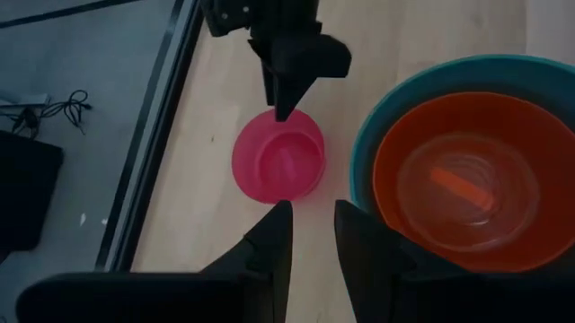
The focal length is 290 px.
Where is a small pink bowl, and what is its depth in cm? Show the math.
Pixel: (276, 161)
Edge pixels: (232, 157), (324, 157)
Size in the image = 324 - 232 = 92 px
Physical size ~ 11.5 cm
Depth = focal length * physical size / size in the image = 290 * 11.5 / 92 = 36.2 cm
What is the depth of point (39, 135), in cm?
194.2
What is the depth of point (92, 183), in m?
1.62
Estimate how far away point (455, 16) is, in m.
0.35
